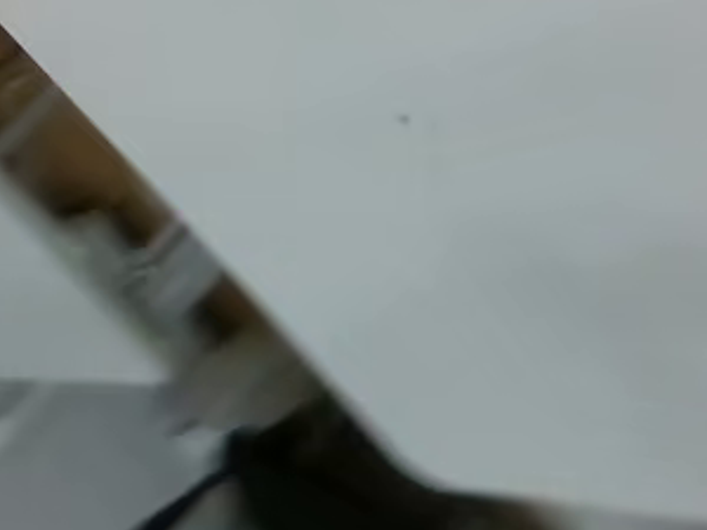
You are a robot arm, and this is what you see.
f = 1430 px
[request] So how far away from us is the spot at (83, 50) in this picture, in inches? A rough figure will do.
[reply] About 26 inches.
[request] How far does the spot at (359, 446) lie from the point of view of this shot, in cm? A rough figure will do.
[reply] About 207 centimeters.
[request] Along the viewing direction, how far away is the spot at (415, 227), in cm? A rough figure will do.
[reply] About 58 centimeters.
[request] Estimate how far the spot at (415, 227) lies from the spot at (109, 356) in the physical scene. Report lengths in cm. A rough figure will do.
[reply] About 72 centimeters.
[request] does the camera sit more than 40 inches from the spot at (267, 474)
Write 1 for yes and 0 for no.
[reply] 1
